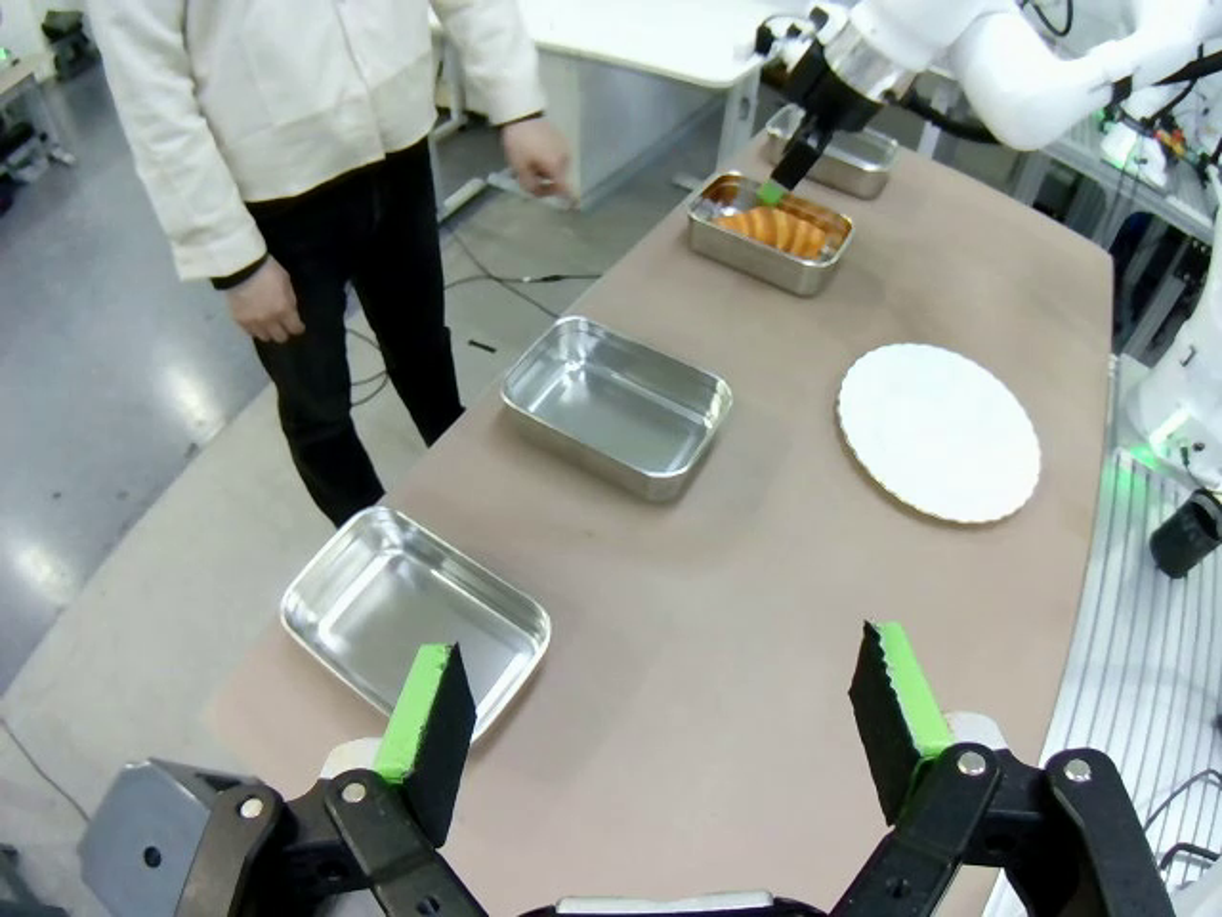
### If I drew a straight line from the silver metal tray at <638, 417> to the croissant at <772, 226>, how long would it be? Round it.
About 0.34 m.

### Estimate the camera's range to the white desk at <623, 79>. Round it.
About 2.16 m.

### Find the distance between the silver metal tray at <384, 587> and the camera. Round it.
About 0.53 m.

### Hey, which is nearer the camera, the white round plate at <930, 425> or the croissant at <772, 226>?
The white round plate.

